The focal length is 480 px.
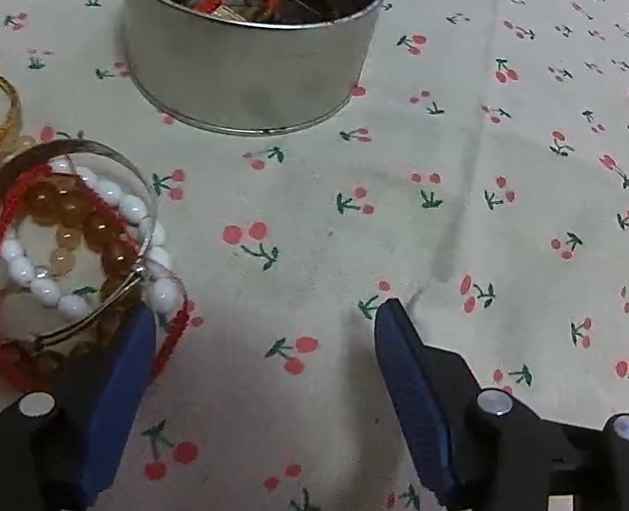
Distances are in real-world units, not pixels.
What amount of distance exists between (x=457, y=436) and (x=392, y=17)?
0.19 meters

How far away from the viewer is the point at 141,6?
0.419 feet

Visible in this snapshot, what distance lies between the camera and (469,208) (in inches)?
6.21

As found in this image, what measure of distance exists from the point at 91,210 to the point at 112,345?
0.06 metres

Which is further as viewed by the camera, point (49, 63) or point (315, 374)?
point (49, 63)

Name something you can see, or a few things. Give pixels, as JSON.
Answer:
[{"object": "round metal tin", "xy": [253, 20]}]

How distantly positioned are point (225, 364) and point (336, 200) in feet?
0.21

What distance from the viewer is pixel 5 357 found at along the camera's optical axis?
108 millimetres

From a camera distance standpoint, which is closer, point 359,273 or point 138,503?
point 138,503

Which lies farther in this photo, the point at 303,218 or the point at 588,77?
the point at 588,77

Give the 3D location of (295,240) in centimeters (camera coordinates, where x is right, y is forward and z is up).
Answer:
(-0.6, 14.8, 0.5)

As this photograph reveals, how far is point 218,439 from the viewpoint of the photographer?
0.11 m

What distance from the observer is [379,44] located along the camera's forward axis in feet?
0.63

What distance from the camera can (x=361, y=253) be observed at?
149 millimetres

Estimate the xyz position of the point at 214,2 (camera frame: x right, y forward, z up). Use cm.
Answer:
(-3.8, 16.5, 9.9)

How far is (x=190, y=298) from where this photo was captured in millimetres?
134

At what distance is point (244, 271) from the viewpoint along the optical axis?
14.2 centimetres

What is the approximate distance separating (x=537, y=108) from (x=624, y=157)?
48 mm
